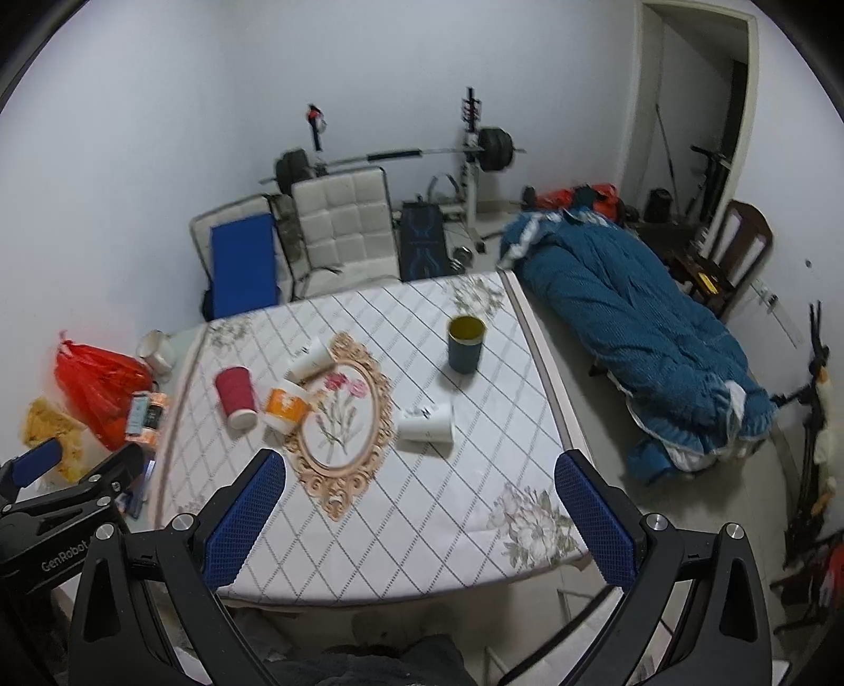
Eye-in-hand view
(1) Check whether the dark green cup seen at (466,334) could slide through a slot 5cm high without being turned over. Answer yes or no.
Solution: no
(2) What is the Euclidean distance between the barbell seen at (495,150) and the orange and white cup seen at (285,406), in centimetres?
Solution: 192.4
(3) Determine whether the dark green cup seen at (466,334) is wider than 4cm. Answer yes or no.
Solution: yes
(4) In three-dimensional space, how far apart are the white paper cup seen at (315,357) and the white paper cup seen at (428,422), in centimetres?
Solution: 26.8
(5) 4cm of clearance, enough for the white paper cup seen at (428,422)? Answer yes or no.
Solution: no
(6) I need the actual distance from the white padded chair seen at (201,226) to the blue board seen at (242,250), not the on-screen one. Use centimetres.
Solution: 27.3
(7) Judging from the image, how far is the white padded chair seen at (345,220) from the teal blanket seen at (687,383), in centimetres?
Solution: 147.8
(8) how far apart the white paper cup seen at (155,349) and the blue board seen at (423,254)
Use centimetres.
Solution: 153.3
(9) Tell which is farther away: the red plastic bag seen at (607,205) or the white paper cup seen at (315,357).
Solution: red plastic bag
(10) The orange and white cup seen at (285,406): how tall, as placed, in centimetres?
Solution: 7.6
